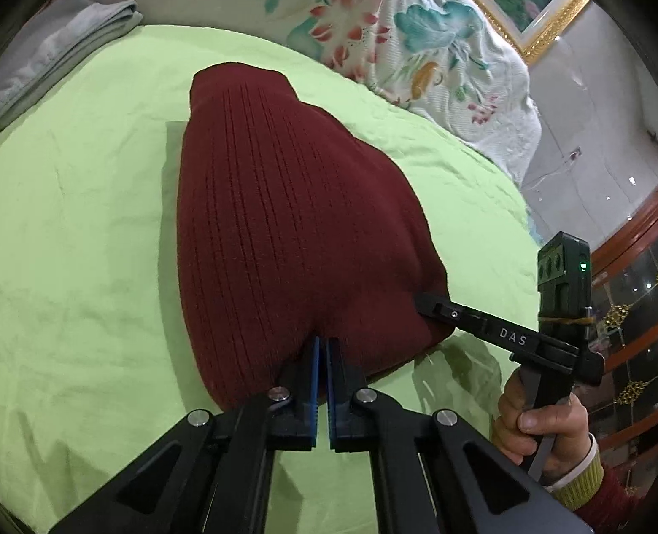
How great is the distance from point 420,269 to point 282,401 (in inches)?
6.22

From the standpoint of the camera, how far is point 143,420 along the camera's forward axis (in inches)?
3.46

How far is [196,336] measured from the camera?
96 mm

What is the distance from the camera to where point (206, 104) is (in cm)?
14.0

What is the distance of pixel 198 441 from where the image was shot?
0.05m

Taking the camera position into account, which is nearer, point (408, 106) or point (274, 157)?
point (274, 157)

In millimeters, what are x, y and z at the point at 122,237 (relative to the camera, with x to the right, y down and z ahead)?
(-131, -20, 127)

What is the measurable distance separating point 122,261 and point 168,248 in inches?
1.26

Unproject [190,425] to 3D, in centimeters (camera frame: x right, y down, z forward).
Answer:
(-3.8, 4.4, 5.5)

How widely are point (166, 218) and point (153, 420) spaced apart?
0.13 metres

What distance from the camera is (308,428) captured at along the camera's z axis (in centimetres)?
6.3

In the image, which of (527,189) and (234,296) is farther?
(527,189)

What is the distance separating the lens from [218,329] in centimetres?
9.5

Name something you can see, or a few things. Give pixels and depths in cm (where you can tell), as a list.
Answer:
- light green bedsheet (81,229)
- dark red ribbed knit sweater (292,229): 11.6 cm
- white floral-print quilt (414,49)

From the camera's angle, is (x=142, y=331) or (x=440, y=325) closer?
(x=142, y=331)

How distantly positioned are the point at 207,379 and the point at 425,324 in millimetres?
163

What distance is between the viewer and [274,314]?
10.7 centimetres

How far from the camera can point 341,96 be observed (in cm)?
39.1
